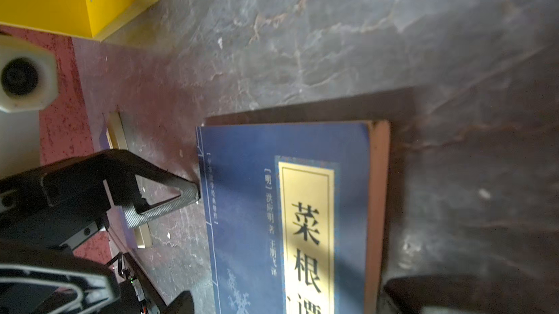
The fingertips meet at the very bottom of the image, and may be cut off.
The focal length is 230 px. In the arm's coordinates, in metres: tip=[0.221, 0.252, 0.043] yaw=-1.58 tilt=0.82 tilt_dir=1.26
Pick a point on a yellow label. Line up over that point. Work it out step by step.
Yellow label: pixel (305, 181)
Where the gripper would land: (303, 287)
Offset right in the image ≈ 0.000 m
Offset up in the image ≈ 0.048 m
Image right, in the arm's axes = (cos(yaw), sin(yaw)) = (cos(-1.58), sin(-1.58)) = (-0.009, -1.000)
Image up, in the arm's axes = (-sin(yaw), cos(yaw)) = (1.000, -0.009)
Move = offset right * image right + offset up * image up = 0.000 * (-0.009, -1.000) + 0.048 * (1.000, -0.009) = (0.048, 0.000) m
New position = tip + move = (0.221, 0.252) + (0.048, 0.000) = (0.269, 0.252) m
Distance to move = sqrt(0.048^2 + 0.000^2) = 0.048 m
Lined up before moving (within 0.02 m)? 0.048 >= 0.02, so no
